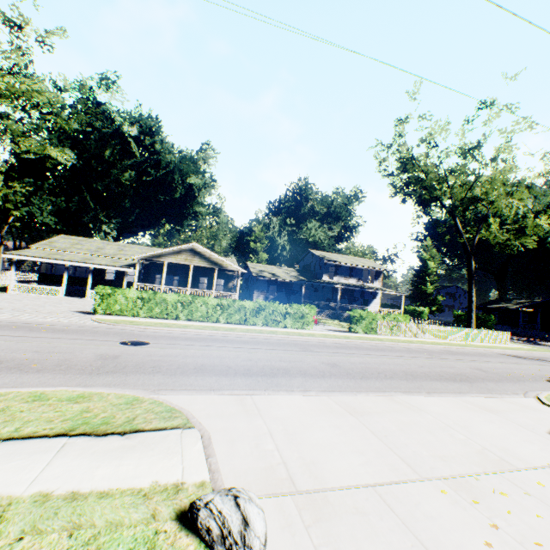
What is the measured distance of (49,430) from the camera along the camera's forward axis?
4328mm

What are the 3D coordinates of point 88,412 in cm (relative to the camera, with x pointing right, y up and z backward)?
(-343, -251, -504)

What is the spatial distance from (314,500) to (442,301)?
283ft

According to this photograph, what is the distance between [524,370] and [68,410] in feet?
63.8

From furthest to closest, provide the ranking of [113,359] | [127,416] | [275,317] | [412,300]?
[412,300] > [275,317] > [113,359] > [127,416]

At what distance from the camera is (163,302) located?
18000 millimetres

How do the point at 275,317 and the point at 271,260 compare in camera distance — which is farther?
the point at 271,260

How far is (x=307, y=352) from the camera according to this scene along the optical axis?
12891 millimetres

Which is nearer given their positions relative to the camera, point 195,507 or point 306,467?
point 195,507

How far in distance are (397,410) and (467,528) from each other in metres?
3.46

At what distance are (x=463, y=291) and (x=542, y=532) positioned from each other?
90862 mm

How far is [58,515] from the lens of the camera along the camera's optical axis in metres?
2.90

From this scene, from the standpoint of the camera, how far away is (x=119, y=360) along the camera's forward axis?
8.60 metres

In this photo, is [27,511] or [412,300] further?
[412,300]

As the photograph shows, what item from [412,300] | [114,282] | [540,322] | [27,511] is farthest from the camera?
[412,300]

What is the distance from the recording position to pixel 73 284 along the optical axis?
2852cm

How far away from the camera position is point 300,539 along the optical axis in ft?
9.88

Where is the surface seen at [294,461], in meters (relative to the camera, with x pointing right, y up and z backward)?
(0.31, -2.96, -4.35)

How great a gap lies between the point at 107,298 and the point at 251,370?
13728 millimetres

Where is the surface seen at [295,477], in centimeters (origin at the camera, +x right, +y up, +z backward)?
(29, -295, -401)

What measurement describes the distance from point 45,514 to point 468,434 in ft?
24.2

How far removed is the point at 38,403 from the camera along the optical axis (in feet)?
16.9

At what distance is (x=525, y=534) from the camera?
3.42m
